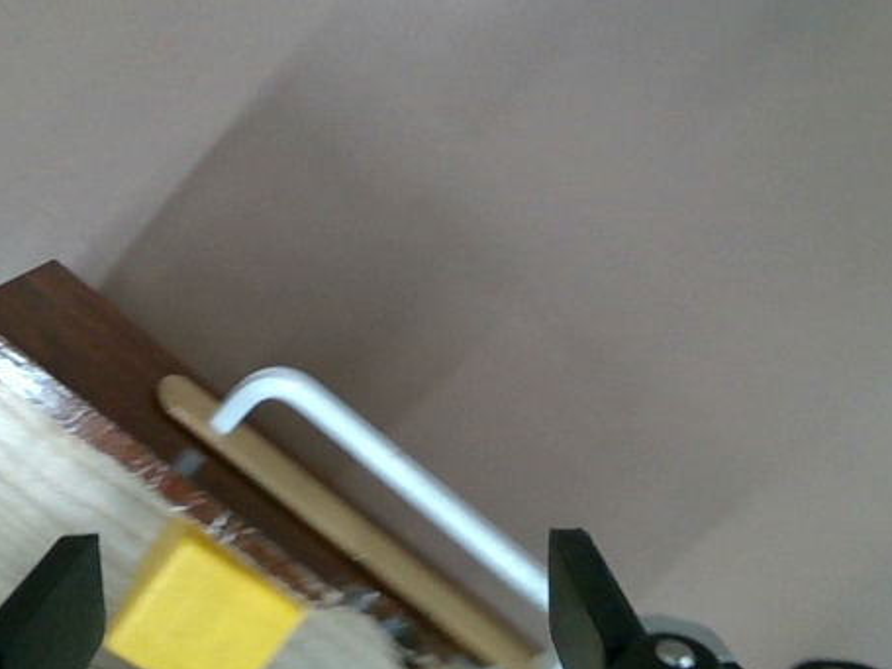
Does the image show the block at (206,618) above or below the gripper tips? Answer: below
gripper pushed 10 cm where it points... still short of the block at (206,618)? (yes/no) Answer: no
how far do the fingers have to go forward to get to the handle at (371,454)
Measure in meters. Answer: 0.096 m
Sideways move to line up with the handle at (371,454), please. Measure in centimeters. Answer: 1.0 cm right
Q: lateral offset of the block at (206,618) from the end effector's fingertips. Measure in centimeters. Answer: 4.2 cm left
